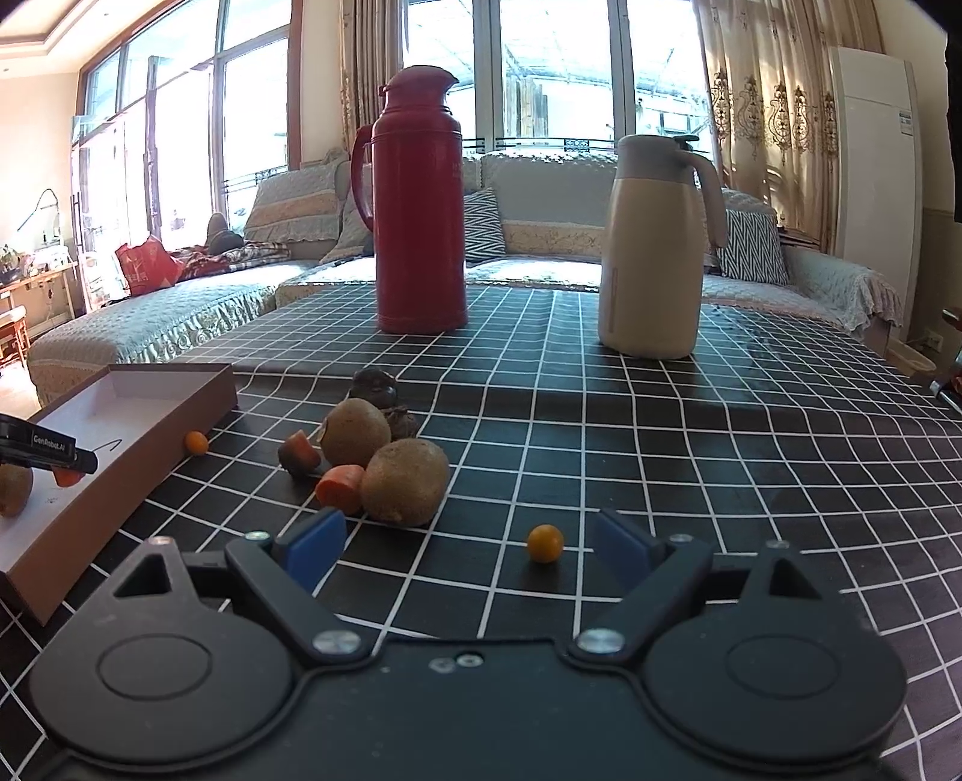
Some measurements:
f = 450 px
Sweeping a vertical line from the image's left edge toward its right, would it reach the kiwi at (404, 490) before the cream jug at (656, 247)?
yes
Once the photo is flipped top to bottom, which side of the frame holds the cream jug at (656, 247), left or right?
right
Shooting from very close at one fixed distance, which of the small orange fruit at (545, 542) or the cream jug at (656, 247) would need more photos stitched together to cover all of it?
the cream jug
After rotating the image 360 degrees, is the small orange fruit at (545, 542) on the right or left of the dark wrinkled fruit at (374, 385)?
right
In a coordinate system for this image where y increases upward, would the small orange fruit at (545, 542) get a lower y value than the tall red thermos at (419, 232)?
yes
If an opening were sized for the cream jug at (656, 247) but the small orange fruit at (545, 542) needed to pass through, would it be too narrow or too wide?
too wide
